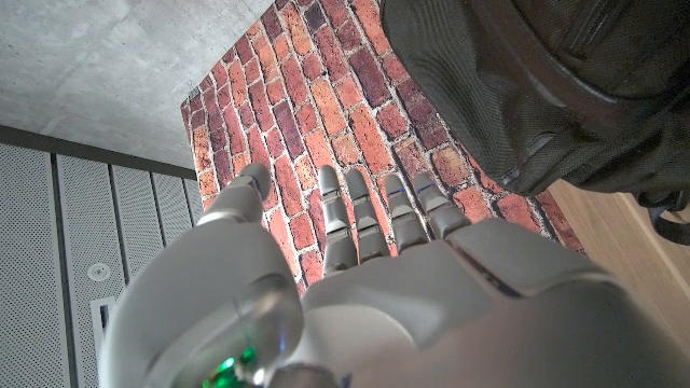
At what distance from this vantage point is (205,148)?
85.9 centimetres

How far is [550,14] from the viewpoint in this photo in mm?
131

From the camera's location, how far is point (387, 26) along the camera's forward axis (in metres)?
0.310

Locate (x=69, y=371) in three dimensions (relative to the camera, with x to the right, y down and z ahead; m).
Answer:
(-0.954, 0.557, 0.848)

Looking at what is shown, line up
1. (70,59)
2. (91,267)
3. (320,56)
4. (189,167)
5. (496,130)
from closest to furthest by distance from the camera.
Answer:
(496,130) → (320,56) → (70,59) → (91,267) → (189,167)

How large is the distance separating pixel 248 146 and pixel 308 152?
24.6 centimetres

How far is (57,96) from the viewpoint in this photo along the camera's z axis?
94.4 cm

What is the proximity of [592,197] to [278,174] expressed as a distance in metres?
0.691

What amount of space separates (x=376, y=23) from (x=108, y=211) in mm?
1402

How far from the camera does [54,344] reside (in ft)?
2.773

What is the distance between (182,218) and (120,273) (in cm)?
43.9

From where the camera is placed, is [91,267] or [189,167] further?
[189,167]

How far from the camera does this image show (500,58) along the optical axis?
0.193 m

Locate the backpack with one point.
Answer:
(540, 87)

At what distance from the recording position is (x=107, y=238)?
110.2 centimetres

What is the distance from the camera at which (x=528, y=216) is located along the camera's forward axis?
0.489 metres

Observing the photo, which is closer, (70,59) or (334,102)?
(334,102)

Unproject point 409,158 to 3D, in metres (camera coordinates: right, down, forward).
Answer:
(0.167, -0.091, 0.580)
